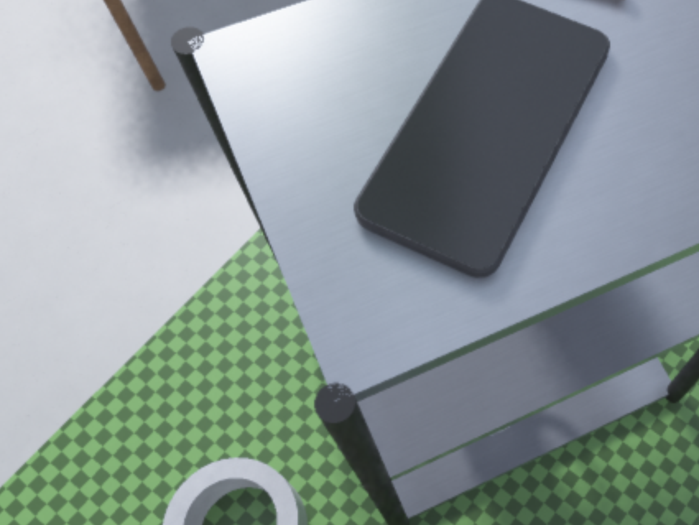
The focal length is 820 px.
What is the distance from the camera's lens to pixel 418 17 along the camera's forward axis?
17.11 inches

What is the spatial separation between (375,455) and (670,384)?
0.39m

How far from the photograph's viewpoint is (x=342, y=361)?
0.36 m

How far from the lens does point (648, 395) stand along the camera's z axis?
727mm

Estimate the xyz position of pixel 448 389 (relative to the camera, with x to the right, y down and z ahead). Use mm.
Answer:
(66, 85, 552)

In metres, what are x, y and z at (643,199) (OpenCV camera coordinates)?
(0.139, -0.030, 0.375)

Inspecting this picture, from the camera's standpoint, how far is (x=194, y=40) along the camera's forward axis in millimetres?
443

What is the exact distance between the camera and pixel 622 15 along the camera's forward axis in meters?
0.42

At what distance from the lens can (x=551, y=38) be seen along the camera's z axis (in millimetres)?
410

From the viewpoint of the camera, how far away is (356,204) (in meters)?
0.38

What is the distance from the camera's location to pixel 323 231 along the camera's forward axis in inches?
15.29

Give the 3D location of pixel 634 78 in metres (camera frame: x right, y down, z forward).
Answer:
(0.144, -0.094, 0.404)

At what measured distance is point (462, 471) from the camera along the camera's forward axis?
722 millimetres
